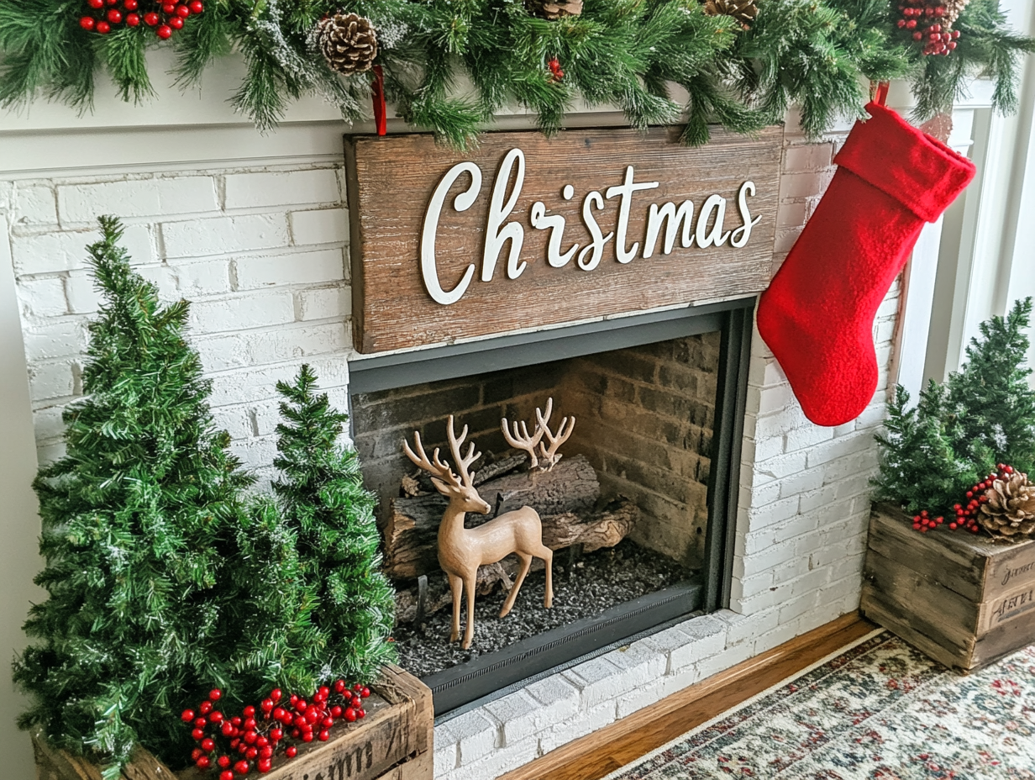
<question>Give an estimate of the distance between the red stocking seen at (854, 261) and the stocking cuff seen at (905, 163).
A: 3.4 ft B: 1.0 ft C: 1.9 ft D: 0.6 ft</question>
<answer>D</answer>
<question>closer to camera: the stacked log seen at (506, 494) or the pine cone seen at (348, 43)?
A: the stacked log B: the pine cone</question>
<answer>B</answer>
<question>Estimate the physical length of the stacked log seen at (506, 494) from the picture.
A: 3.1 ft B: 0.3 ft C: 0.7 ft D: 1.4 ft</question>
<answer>D</answer>
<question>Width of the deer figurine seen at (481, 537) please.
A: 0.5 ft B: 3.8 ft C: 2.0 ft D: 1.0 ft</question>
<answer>A</answer>
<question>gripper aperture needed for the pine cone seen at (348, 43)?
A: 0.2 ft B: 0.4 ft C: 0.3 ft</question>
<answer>C</answer>
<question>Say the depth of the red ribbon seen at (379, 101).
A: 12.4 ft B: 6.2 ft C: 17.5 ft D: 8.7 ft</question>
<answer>B</answer>
